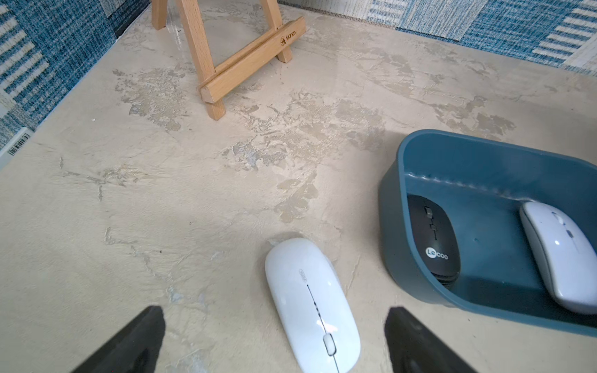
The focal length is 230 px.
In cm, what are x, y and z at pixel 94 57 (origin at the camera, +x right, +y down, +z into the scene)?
(-34.7, -20.6, 36.5)

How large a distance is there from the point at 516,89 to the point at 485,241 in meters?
0.31

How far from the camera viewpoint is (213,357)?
187mm

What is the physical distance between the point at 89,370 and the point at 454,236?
11.29 inches

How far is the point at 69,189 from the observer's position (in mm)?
223

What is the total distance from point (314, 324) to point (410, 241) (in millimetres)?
99

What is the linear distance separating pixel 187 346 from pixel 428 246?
230 millimetres

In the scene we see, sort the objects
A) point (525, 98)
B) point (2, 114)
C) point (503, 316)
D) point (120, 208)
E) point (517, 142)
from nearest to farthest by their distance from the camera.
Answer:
point (503, 316)
point (120, 208)
point (2, 114)
point (517, 142)
point (525, 98)

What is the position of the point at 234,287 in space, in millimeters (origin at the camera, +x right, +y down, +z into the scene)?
(-61, 88, 214)

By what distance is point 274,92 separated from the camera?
33.5cm

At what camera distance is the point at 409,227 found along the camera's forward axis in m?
0.20

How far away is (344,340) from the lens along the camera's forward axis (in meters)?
0.19

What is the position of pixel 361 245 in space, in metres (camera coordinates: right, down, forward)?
(0.065, 0.058, 0.257)

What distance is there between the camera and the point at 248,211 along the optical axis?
0.817 ft

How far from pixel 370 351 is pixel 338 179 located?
6.41 inches

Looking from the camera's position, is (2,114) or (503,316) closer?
(503,316)

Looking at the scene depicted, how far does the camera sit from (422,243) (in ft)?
0.77

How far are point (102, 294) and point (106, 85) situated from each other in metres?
0.25

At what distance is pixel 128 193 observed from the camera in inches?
9.18

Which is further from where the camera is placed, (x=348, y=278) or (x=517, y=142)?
(x=517, y=142)

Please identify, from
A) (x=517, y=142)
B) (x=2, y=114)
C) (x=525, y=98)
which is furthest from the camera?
(x=525, y=98)

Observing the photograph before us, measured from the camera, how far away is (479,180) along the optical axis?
0.30m
